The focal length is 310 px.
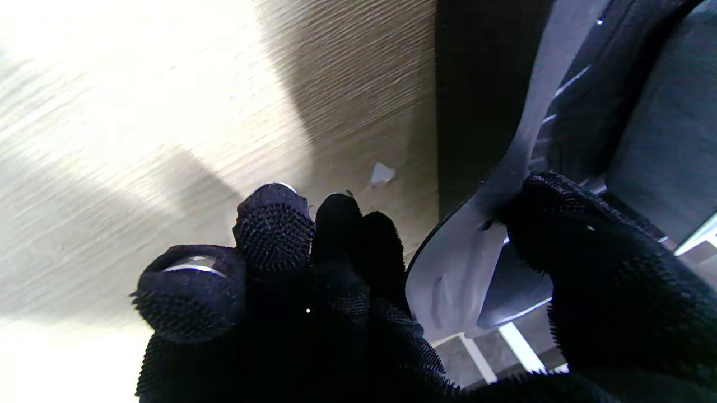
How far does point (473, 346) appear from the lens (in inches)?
18.23

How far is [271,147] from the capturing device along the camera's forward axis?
0.116 metres

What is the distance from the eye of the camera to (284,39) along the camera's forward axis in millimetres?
92

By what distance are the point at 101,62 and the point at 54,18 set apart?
0.012m

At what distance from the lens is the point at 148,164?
0.337ft

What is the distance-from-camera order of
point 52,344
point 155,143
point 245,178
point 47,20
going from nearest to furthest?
point 47,20 → point 155,143 → point 245,178 → point 52,344

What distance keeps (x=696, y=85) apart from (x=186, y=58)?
0.221 meters

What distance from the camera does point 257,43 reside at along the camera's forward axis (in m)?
0.090

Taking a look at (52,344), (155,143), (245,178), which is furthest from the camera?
(52,344)

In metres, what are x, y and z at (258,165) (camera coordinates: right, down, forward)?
(-0.035, -0.015, 0.119)

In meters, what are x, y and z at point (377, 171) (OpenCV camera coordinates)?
(0.014, -0.016, 0.147)

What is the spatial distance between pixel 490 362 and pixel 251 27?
0.511 m

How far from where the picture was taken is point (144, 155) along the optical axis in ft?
0.329

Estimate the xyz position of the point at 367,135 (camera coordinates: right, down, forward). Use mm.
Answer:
(8, -29, 129)

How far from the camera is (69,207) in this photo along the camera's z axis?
0.339 feet

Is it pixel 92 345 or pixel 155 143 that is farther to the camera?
pixel 92 345

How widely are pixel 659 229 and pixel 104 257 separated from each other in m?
0.315

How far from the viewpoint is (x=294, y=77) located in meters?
0.100

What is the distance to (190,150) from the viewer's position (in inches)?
4.14

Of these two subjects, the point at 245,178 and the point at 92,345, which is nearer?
the point at 245,178

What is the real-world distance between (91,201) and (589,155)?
27.5 centimetres

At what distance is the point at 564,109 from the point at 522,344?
0.187 m

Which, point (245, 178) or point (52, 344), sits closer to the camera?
point (245, 178)
